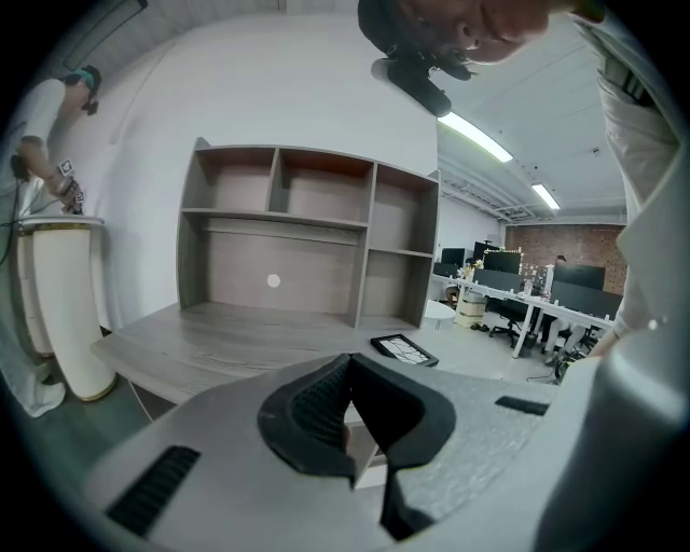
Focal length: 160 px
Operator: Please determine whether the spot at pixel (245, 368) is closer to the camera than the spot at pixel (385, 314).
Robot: yes
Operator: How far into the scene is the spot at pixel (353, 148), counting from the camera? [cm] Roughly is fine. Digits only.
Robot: 56
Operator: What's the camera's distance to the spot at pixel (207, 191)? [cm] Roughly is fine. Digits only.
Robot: 47
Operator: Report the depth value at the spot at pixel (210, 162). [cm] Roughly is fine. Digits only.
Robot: 43
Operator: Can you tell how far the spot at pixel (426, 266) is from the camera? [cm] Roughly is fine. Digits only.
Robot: 58
